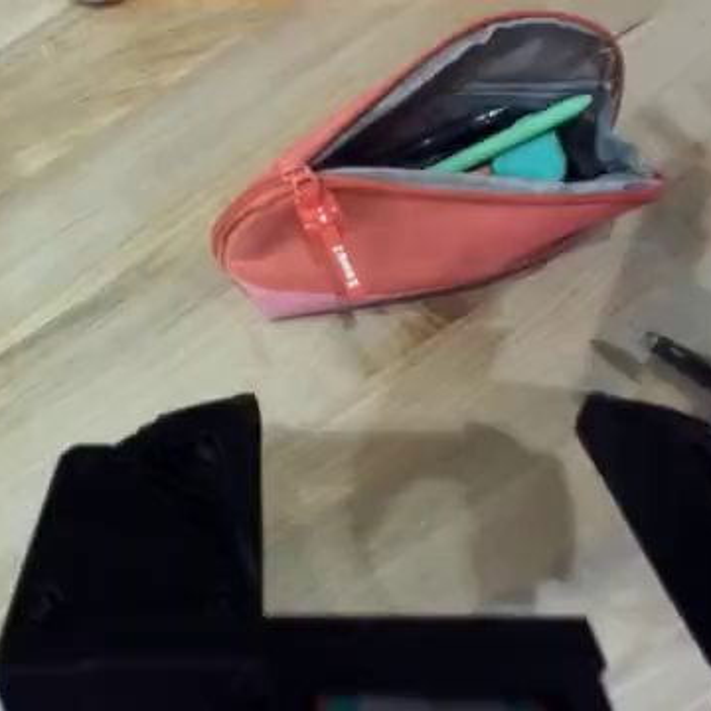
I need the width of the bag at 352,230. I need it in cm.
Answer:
Maybe 11.1 centimeters.
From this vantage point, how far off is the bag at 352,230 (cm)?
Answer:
Approximately 36.3 centimeters.
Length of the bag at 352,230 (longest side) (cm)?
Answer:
It's about 22.8 centimeters long.
